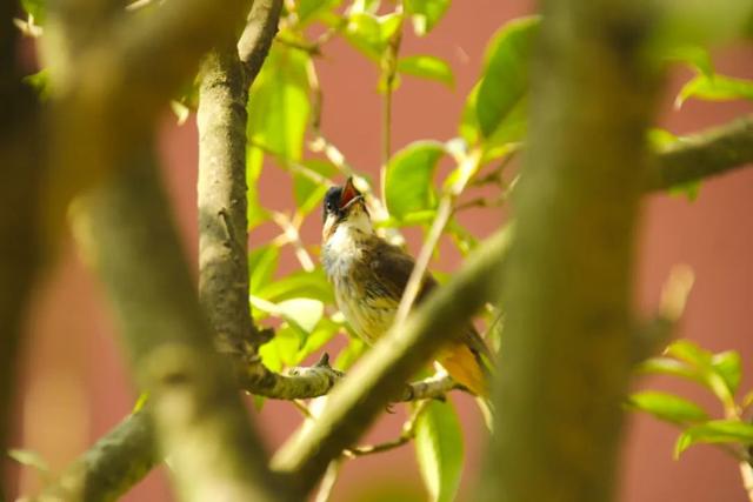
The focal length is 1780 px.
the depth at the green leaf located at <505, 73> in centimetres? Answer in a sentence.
It's 99 centimeters away.

